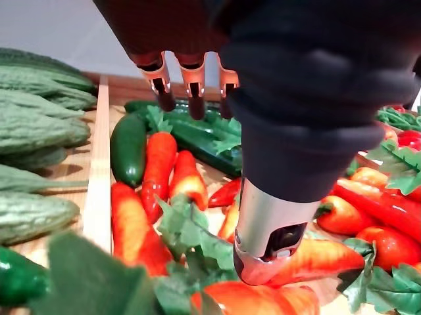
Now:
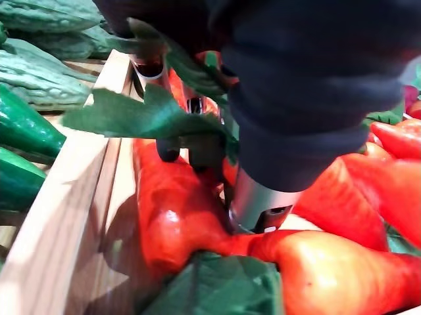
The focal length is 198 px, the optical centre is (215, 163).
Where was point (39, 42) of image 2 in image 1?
[13, 159]
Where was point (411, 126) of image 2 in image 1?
[365, 177]
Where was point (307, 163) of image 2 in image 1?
on the gripper
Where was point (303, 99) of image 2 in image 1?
on the gripper
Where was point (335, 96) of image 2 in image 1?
on the gripper
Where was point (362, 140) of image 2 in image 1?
on the gripper
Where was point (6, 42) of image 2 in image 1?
out of view
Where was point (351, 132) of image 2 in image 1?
on the gripper
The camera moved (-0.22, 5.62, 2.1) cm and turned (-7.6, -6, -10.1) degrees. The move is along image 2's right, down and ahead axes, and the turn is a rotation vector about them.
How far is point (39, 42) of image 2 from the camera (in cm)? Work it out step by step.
Same point in image 1: (13, 159)
Lens distortion: small
With the camera's turn undone = (13, 159) rotated by (7.6, 6, 10.1) degrees = (53, 103)
Parallax in y = 103 - 42 = 61 px
Pixels from centre = 103 - 163 = -60 px
Depth = (focal length * move down - pixels from centre * move ahead) / parallax = (198 * 5.62 - (-60) * 2.1) / 61 = (1112.76 - (-126)) / 61 = 1238.76 / 61 = 20.3 cm
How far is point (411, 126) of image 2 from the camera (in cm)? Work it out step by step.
Same point in image 1: (365, 177)
Lens distortion: small
With the camera's turn undone = (365, 177) rotated by (7.6, 6, 10.1) degrees = (396, 181)
Parallax in y = 181 - 126 = 55 px
Pixels from centre = 181 - 163 = 18 px
Depth = (focal length * move down - pixels from centre * move ahead) / parallax = (198 * 5.62 - 18 * 2.1) / 55 = (1112.76 - 37.8) / 55 = 1074.96 / 55 = 19.5 cm
